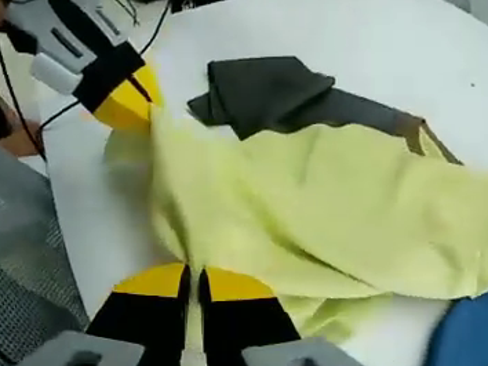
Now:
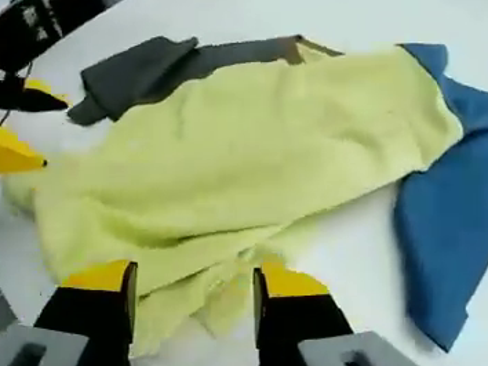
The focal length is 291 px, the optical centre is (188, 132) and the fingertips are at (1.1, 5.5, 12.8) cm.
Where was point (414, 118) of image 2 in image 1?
[486, 250]
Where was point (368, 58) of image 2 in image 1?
[476, 179]
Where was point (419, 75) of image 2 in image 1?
out of view
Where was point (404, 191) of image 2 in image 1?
[452, 309]
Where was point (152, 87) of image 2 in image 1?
[284, 116]
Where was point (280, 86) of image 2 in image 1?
[399, 172]
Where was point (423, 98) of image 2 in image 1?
out of view
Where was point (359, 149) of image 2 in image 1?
[438, 261]
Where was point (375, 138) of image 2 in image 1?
[458, 259]
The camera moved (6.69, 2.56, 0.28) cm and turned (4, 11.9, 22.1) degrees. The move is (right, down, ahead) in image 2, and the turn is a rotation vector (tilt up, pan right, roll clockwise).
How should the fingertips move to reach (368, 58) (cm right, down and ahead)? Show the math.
Same point in image 1: (476, 179)
Lens distortion: too large to triangulate
Depth by eye: about 21.5 cm
Right of the camera: about 15.8 cm
Down from the camera: about -6.5 cm
Offset = (right, down, depth) - fingertips = (15.8, -6.5, 21.5) - (1.1, 5.5, 12.8) = (14.7, -12.0, 8.7) cm
Between the fingers? no
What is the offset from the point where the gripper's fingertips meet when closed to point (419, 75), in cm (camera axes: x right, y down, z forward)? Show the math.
Same point in image 1: out of view, so can't triangulate
Depth by eye: about 18.7 cm
Right of the camera: about 19.7 cm
Down from the camera: about -4.9 cm
Offset = (right, down, depth) - fingertips = (19.7, -4.9, 18.7) - (1.1, 5.5, 12.8) = (18.6, -10.4, 5.9) cm
Between the fingers? no
